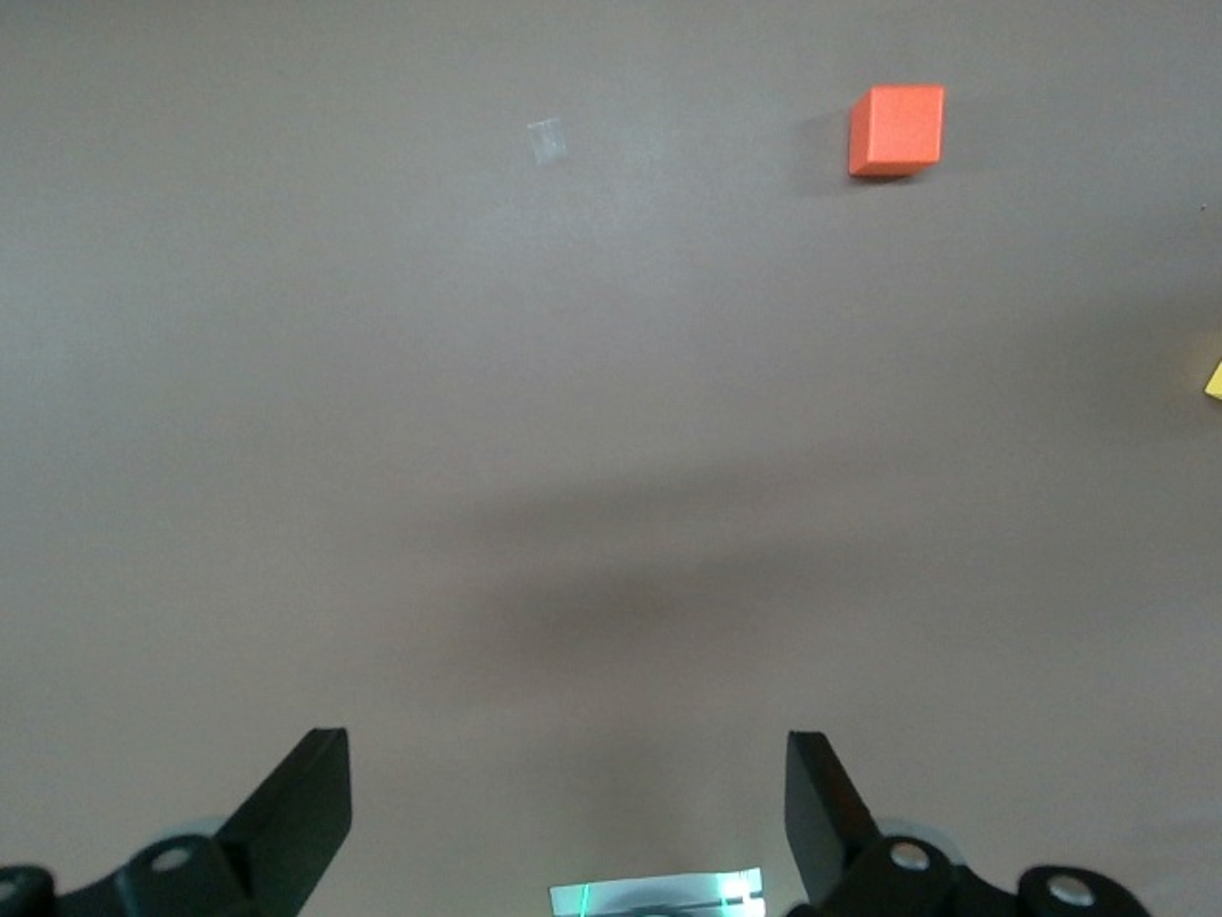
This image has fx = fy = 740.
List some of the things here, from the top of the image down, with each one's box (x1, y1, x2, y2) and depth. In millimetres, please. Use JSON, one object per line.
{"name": "orange cube", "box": [850, 84, 945, 178], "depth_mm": 491}
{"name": "clear tape piece", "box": [529, 118, 569, 166], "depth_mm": 544}

